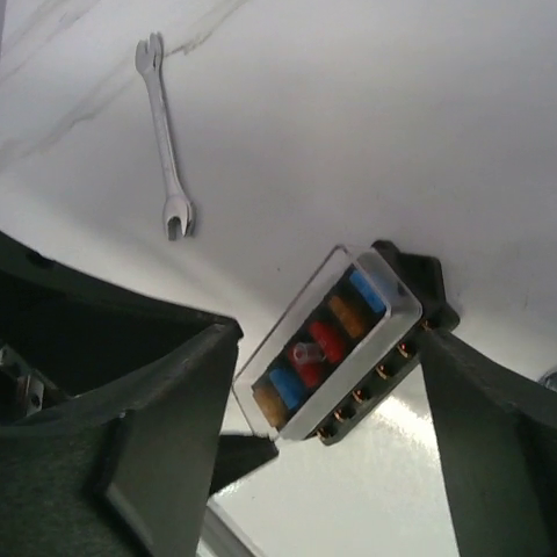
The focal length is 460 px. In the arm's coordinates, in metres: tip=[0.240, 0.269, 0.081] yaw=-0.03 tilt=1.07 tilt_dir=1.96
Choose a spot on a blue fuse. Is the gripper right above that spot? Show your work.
Blue fuse: at (291, 389)
Where the gripper would land: (376, 331)
Offset right in the picture: about -0.042 m
Offset up in the picture: about -0.026 m
Picture right, in the arm's axes = (cos(yaw), sin(yaw)) = (cos(-0.03), sin(-0.03)) = (1.000, -0.030)
Picture up, in the arm's axes = (-sin(yaw), cos(yaw)) = (0.030, 1.000)
Move = offset right * picture right + offset up * picture up = -0.042 * (1.000, -0.030) + (-0.026) * (0.030, 1.000) = (-0.043, -0.025) m
Target = tip + move = (0.240, 0.269) + (-0.043, -0.025) = (0.197, 0.244) m
Length of the move = sqrt((-0.043)^2 + (-0.025)^2) = 0.050 m
Lined up (within 0.02 m)? 0.050 >= 0.02, so no
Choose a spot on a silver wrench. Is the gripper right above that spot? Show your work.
Silver wrench: at (150, 51)
Where the gripper would land: (376, 331)
Offset right in the picture: about -0.207 m
Offset up in the picture: about 0.196 m
Picture right, in the arm's axes = (cos(yaw), sin(yaw)) = (cos(-0.03), sin(-0.03)) = (1.000, -0.030)
Picture up, in the arm's axes = (-sin(yaw), cos(yaw)) = (0.030, 1.000)
Move = offset right * picture right + offset up * picture up = -0.207 * (1.000, -0.030) + 0.196 * (0.030, 1.000) = (-0.201, 0.202) m
Target = tip + move = (0.240, 0.269) + (-0.201, 0.202) = (0.039, 0.471) m
Length of the move = sqrt((-0.201)^2 + 0.202^2) = 0.285 m
Lined up (within 0.02 m)? 0.285 >= 0.02, so no
